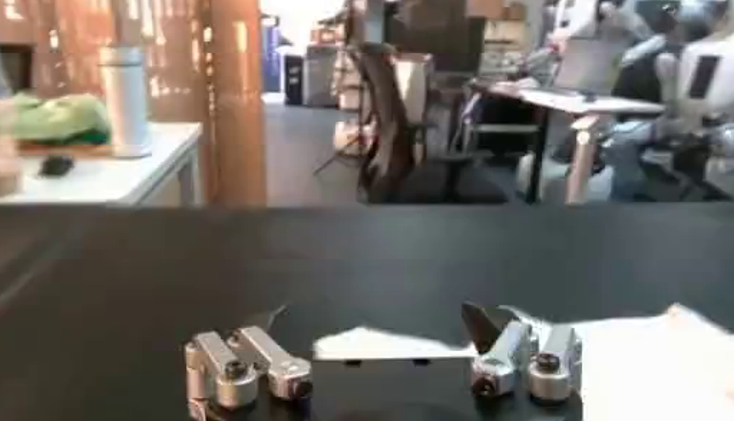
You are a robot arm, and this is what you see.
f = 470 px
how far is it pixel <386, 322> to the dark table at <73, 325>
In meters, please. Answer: Approx. 0.255 meters.
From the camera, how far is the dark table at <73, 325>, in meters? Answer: Approx. 0.378 meters.
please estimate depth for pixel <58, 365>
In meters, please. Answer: Approx. 0.333 meters.
